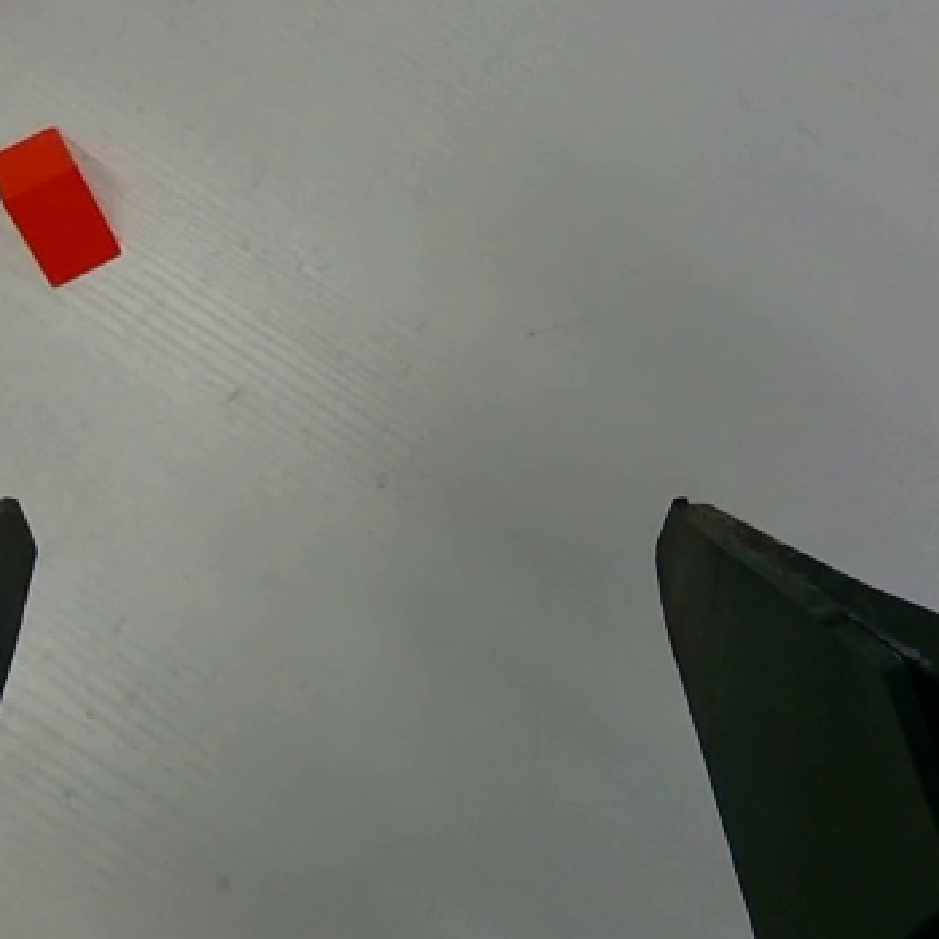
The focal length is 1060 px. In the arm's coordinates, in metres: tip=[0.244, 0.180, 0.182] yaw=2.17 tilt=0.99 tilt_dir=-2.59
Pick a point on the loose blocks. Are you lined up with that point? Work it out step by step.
Loose blocks: pixel (52, 202)
Going straight down, the gripper lands at: (303, 521)
Error right in the picture ≈ -0.077 m
Error up in the picture ≈ 0.095 m
Picture right, in the arm's axes = (cos(yaw), sin(yaw)) = (cos(2.17), sin(2.17)) = (-0.564, 0.826)
Picture up, in the arm's axes = (-sin(yaw), cos(yaw)) = (-0.826, -0.564)
Move = error right × picture right + error up × picture up = -0.077 × (-0.564, 0.826) + 0.095 × (-0.826, -0.564) = (-0.035, -0.117) m
New position = tip + move = (0.244, 0.180) + (-0.035, -0.117) = (0.209, 0.063) m
Distance to move = √((-0.035)² + (-0.117)²) = 0.122 m
Lined up (within 0.02 m)? 0.122 ≥ 0.02, so no
